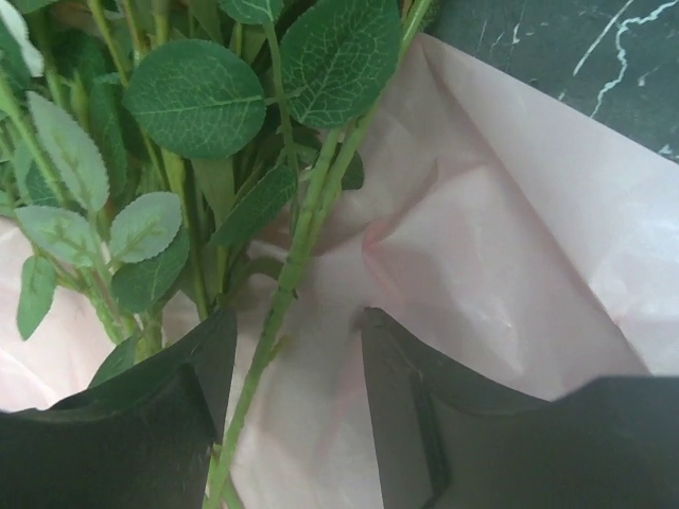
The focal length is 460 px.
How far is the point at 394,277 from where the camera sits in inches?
6.21

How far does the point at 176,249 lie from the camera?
0.475ft

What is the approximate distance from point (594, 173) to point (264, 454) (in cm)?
15.4

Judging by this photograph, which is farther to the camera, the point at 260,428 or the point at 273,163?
the point at 260,428

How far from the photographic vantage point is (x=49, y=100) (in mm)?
147

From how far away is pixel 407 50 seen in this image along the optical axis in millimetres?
143

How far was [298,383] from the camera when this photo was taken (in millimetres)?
169

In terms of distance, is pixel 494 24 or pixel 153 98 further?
pixel 494 24

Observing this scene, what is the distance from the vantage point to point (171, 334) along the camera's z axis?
0.577 ft

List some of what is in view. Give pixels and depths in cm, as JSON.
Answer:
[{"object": "single stem", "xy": [299, 244], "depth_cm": 14.6}]

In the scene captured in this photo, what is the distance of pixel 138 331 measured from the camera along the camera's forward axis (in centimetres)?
15.3

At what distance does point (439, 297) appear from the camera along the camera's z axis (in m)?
0.155

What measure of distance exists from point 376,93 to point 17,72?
0.391 feet

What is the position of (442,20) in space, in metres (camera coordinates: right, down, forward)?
(0.032, -0.074, 0.148)

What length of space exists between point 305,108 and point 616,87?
0.093 meters

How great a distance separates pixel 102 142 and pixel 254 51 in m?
0.057

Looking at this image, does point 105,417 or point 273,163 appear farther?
point 273,163

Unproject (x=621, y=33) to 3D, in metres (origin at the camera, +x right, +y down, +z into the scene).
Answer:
(0.080, -0.063, 0.138)
